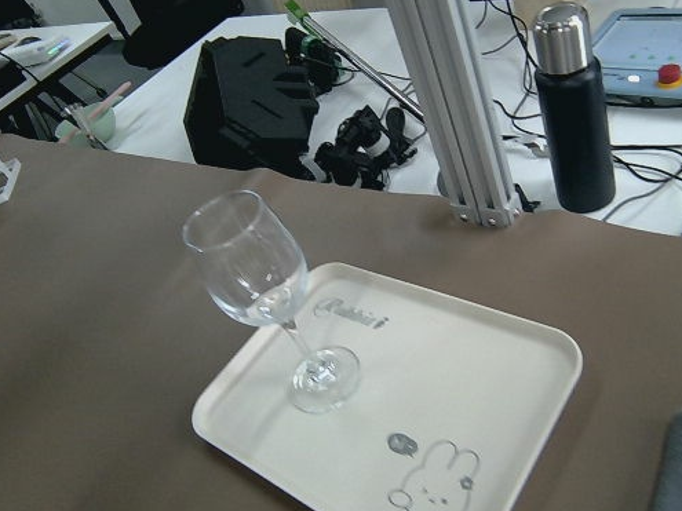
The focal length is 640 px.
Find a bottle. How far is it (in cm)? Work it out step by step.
Pixel: (568, 73)
Edge pixels: (542, 112), (606, 102)
Size in pixels = √((606 - 542)² + (112 - 102)²) = 65 px
True size ≈ 6.9 cm
Depth = focal length · true size / size in pixels = 640 · 6.9 / 65 = 67.9 cm
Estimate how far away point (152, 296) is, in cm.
75.1
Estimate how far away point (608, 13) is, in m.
1.11
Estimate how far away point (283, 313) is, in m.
0.49
